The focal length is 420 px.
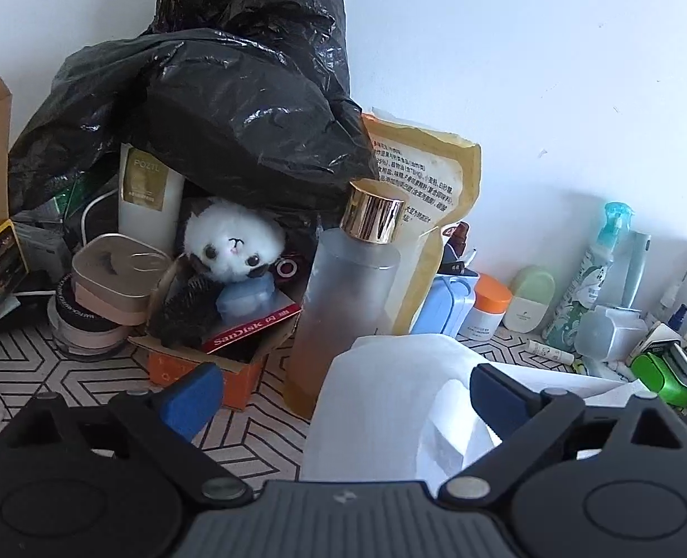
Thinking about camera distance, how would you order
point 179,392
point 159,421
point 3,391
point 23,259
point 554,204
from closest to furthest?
point 159,421
point 179,392
point 3,391
point 23,259
point 554,204

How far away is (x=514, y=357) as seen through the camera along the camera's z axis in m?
0.472

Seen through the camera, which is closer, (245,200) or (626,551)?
(626,551)

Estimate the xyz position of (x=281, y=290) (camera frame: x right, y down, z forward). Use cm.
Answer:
(-4.9, 0.9, 33.0)

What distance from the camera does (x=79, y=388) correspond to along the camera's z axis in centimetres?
26.9

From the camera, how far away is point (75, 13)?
362mm

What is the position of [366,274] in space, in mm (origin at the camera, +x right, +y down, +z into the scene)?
(15, -3, 267)

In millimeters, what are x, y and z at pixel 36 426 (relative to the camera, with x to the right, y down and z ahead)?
(-68, 33, 70)

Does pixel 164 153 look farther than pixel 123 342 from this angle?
No

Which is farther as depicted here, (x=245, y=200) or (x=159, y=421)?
(x=245, y=200)

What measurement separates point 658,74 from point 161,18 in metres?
0.596

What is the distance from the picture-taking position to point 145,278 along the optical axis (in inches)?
10.90

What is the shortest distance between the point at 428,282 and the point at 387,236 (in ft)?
0.190

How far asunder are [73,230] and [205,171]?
154 millimetres

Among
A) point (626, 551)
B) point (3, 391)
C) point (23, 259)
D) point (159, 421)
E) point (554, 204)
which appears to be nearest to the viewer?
point (626, 551)

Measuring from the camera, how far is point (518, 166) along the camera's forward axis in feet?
1.471

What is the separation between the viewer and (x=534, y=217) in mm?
475

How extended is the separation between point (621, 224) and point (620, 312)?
0.115m

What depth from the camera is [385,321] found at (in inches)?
12.45

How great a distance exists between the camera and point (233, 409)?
1.004 feet

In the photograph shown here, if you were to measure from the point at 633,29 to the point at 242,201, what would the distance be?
1.666 ft

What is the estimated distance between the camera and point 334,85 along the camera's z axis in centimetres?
35.4

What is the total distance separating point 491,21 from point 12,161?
0.493 metres
